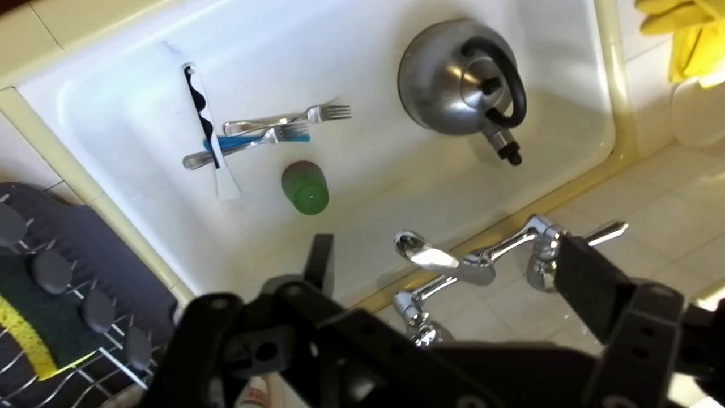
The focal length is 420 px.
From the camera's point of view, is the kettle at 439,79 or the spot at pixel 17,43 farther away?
The kettle at 439,79

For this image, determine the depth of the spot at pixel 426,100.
69.9 cm

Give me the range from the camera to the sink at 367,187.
79.0 cm

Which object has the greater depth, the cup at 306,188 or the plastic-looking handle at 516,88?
The cup

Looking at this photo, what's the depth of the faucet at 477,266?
49.0 cm

